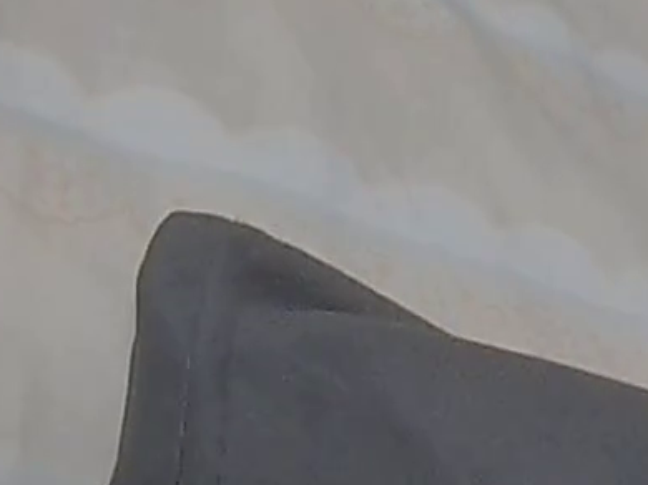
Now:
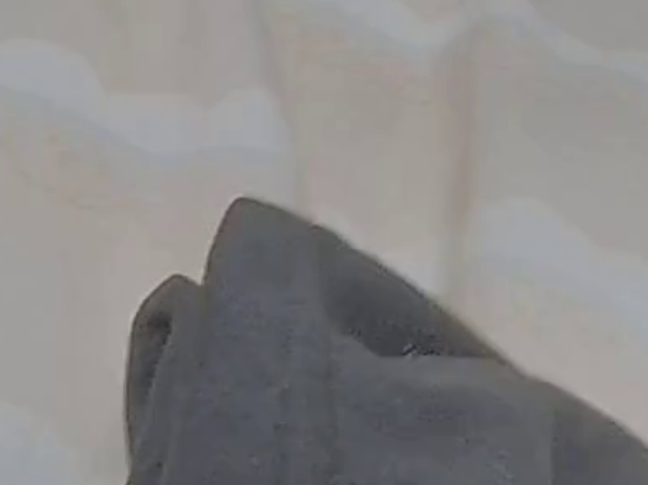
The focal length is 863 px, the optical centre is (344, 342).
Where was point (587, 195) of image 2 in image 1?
[385, 37]
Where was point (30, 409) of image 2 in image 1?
out of view
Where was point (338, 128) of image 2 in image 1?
out of view
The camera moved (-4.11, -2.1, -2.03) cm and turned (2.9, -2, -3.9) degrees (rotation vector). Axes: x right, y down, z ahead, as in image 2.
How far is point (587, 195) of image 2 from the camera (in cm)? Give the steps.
In image 1: (385, 37)
Lens distortion: too large to triangulate
Depth: about 21.1 cm
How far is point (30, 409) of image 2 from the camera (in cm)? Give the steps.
In image 1: out of view, so can't triangulate
Depth: about 13.7 cm
